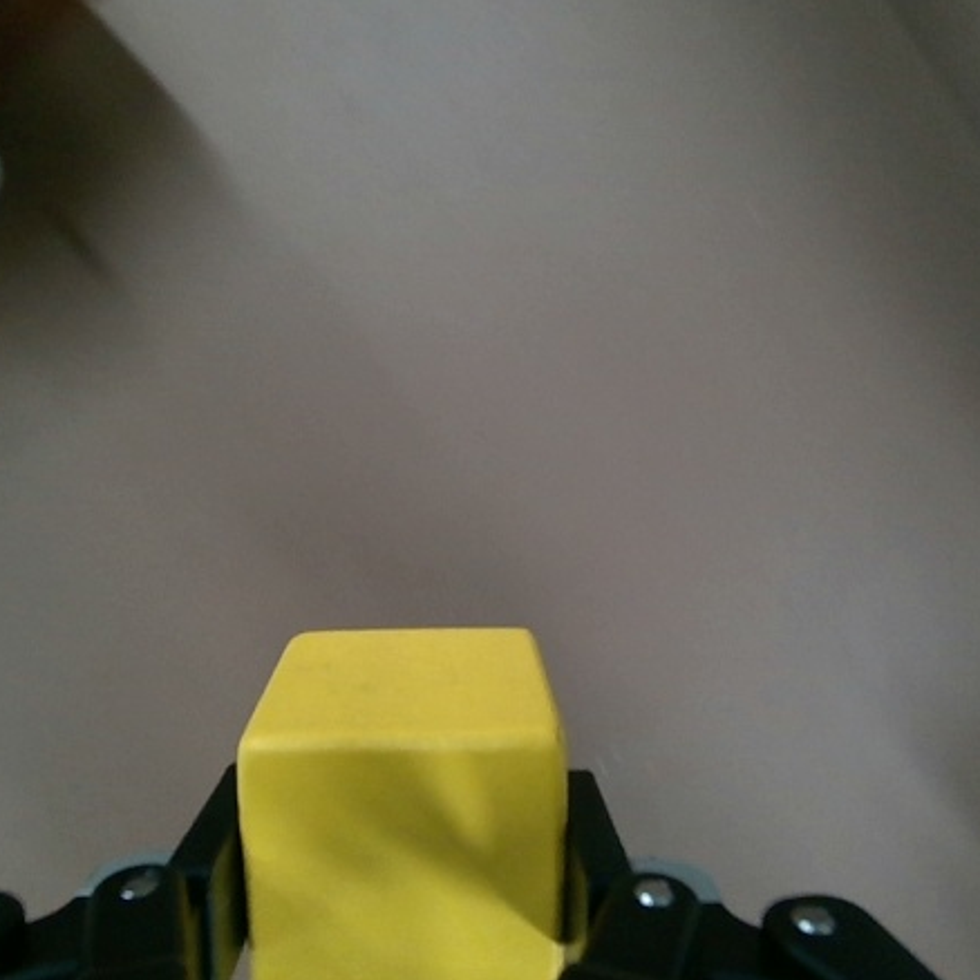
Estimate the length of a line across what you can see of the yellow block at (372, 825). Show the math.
True size: about 5.0 cm
Edges: (241, 828), (566, 821)
Size in pixels = sqrt((566 - 241)^2 + (828 - 821)^2) = 325 px
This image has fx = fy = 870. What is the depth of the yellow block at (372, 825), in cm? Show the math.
Depth = focal length * true size / size in pixels = 870 * 5.0 / 325 = 13.4 cm
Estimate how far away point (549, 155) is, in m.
0.477
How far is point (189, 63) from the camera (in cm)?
47.0
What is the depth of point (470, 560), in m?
0.520
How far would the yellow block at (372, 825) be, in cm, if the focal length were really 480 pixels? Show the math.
Depth = focal length * true size / size in pixels = 480 * 5.0 / 325 = 7.4 cm
